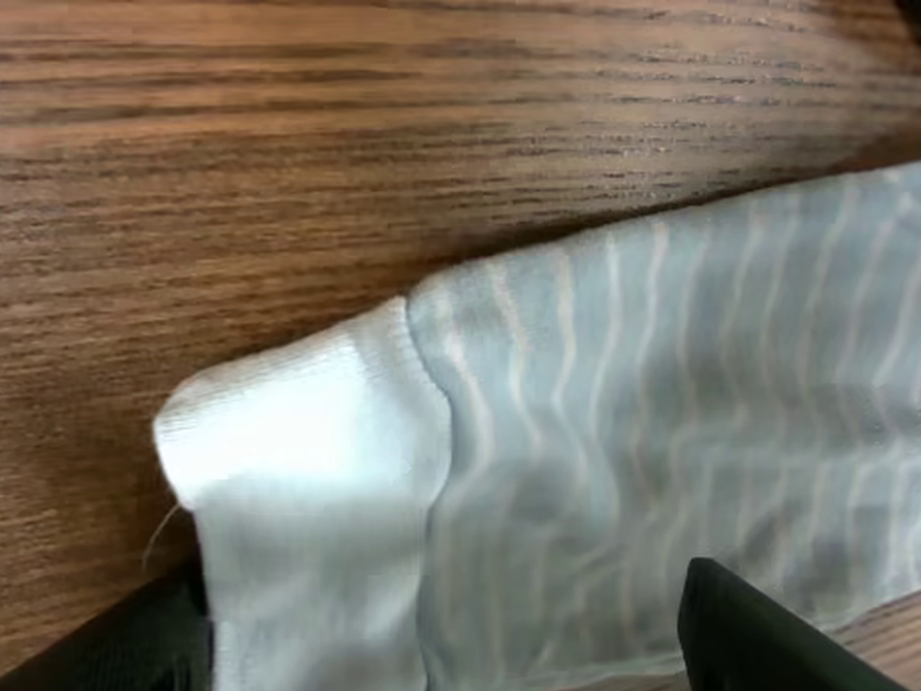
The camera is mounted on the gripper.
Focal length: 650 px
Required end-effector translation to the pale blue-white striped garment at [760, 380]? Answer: 59 millimetres to the right, 15 millimetres up and 38 millimetres forward in the gripper frame.
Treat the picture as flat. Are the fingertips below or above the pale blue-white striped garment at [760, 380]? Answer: The fingertips appear below the pale blue-white striped garment at [760, 380] in the picture.
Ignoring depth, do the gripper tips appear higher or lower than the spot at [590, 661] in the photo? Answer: The gripper tips are higher in the photo.
